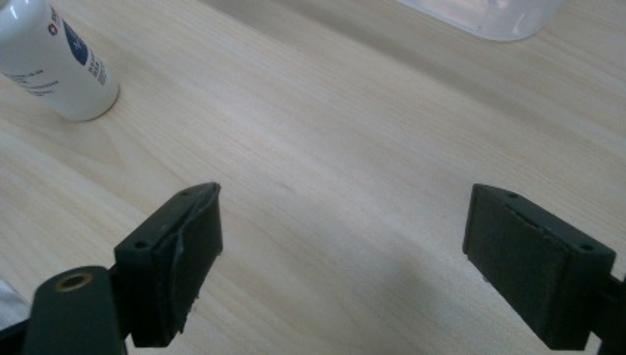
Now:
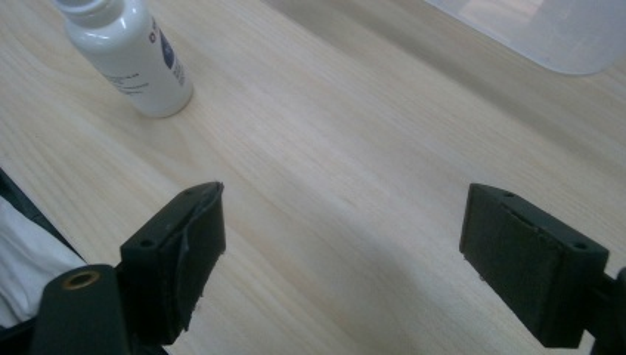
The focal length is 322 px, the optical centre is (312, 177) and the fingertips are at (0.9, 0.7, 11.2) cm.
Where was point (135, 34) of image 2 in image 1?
[29, 25]
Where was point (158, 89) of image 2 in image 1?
[73, 88]
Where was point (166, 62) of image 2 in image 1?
[76, 58]
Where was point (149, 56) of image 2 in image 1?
[51, 50]
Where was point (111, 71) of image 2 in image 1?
[11, 69]
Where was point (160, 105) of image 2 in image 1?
[80, 107]
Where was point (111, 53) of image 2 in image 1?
[4, 48]
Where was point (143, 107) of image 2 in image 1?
[62, 109]
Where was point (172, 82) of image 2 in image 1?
[89, 80]
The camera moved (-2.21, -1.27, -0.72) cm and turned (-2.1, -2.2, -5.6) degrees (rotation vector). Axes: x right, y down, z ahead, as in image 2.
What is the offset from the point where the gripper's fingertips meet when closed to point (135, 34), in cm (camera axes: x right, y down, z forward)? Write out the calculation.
Same point in image 1: (29, 25)
Lens distortion: small
Corrected for the turn = (29, 25) rotated by (2.1, 2.2, 5.6) degrees = (61, -11)
Parallax in x = 61 − 135 = -74 px
Pixels from centre = 61 − 312 = -251 px
Depth = (focal length × move right − pixels from centre × move ahead) / parallax = (322 × (-2.21) − (-251) × (-0.72)) / (-74) = (-711.62 − 180.72) / (-74) = -892.34 / (-74) = 12.1 cm
Right of the camera = (x − centre x) × depth / focal length = (135 − 312) × 12.1 / 322 = -6.7 cm
Down from the camera = (y − centre y) × depth / focal length = (34 − 177) × 12.1 / 322 = -5.4 cm
From the fingertips = (right, down, depth) − fingertips = (-6.7, -5.4, 12.1) − (0.9, 0.7, 11.2) = (-7.6, -6.1, 0.9) cm
Between the fingers? no
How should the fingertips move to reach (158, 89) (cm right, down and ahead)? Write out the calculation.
Same point in image 1: (73, 88)
Lens distortion: small
Corrected for the turn = (73, 88) rotated by (2.1, 2.2, 5.6) degrees = (99, 56)
Parallax in x = 99 − 158 = -59 px
Pixels from centre = 99 − 312 = -213 px
Depth = (focal length × move right − pixels from centre × move ahead) / parallax = (322 × (-2.21) − (-213) × (-0.72)) / (-59) = (-711.62 − 153.36) / (-59) = -864.98 / (-59) = 14.7 cm
Right of the camera = (x − centre x) × depth / focal length = (158 − 312) × 14.7 / 322 = -7.0 cm
Down from the camera = (y − centre y) × depth / focal length = (89 − 177) × 14.7 / 322 = -4.0 cm
From the fingertips = (right, down, depth) − fingertips = (-7.0, -4.0, 14.7) − (0.9, 0.7, 11.2) = (-7.9, -4.7, 3.5) cm
Between the fingers? no
